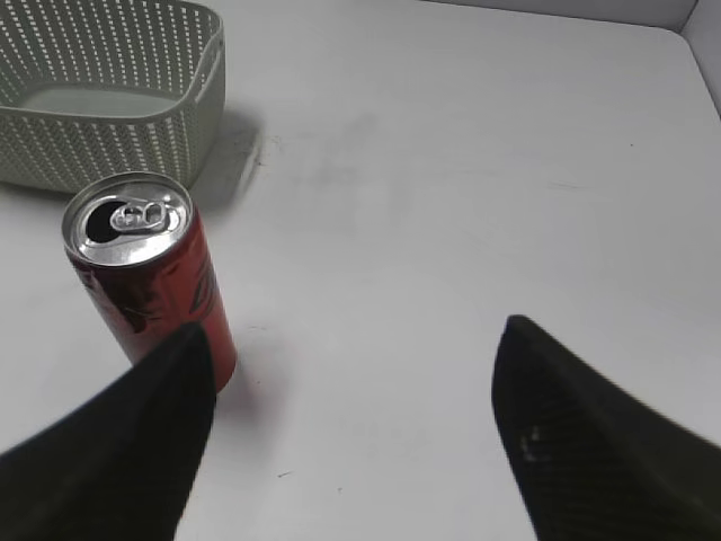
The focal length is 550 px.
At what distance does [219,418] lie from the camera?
1.059 feet

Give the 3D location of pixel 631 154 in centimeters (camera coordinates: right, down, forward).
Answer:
(23.3, -8.2, 48.4)

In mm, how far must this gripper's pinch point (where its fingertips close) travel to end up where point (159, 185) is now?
166

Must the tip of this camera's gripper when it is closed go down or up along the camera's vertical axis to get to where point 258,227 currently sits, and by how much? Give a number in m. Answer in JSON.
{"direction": "up", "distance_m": 0.043}

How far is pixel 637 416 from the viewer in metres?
0.082

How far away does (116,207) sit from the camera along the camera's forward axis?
0.784 feet

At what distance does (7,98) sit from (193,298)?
33.5 cm

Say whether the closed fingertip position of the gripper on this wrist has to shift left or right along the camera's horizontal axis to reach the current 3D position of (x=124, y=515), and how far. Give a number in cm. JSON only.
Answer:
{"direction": "left", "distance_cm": 3.1}

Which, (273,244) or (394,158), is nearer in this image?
(273,244)

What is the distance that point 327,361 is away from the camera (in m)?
0.348

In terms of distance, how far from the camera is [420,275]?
393 mm

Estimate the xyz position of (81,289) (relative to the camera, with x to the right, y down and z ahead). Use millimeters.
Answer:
(-189, 26, 374)

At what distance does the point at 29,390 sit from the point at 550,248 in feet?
1.171

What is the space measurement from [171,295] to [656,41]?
1.936 feet

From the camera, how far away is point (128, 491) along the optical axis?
7.7cm

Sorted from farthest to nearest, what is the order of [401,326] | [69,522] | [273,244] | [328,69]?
[328,69] → [273,244] → [401,326] → [69,522]

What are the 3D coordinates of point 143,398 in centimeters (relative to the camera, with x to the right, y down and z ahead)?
(-3.4, 2.3, 8.6)

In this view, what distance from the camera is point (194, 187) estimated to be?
1.436 feet

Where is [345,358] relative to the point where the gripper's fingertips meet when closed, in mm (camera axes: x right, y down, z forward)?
(-10, 44, 229)

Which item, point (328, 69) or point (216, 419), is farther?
point (328, 69)

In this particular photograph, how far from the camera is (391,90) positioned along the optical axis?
0.527 meters

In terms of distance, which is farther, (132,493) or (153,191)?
(153,191)

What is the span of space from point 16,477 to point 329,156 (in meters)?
0.415

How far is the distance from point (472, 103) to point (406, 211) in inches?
6.16

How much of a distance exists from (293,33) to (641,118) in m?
0.353

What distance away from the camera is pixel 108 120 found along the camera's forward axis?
34.2 centimetres

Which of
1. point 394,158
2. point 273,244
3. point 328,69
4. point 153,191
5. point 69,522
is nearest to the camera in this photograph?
point 69,522
